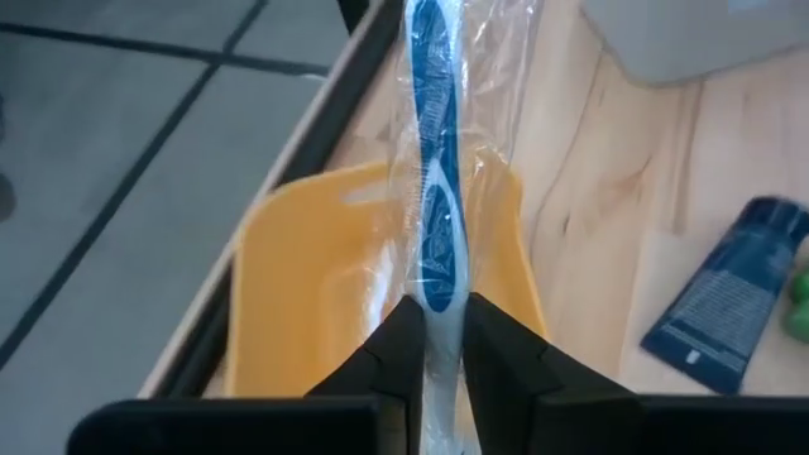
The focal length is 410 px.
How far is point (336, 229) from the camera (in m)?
0.25
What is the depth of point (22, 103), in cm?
221.7
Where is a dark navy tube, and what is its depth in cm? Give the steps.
Pixel: (703, 336)
Opposite edges: (685, 374), (786, 200)
Apparent size = sqrt((786 - 685)^2 + (374 - 200)^2) = 201 px
Actual size: about 10.9 cm
Distance from the camera = focal length * actual size / apparent size = 410 * 10.9 / 201 = 22.2 cm
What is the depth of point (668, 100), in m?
0.29
